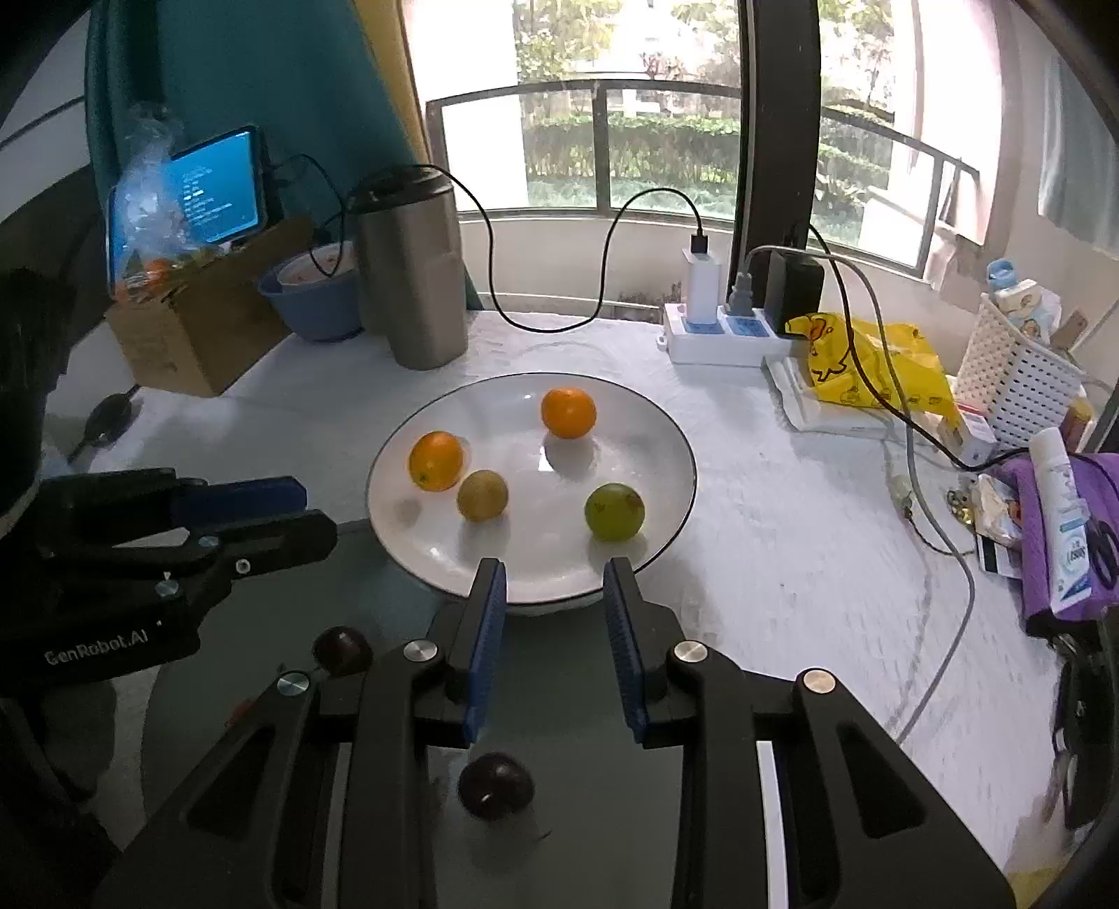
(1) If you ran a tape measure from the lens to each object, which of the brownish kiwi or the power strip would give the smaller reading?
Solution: The brownish kiwi
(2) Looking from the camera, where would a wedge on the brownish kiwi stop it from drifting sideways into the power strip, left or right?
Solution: Right
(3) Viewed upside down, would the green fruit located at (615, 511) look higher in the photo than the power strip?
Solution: Yes
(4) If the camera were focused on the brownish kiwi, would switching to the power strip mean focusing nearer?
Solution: No
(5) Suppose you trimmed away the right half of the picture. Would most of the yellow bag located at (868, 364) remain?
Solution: No
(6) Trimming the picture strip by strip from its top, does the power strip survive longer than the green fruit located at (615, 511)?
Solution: No
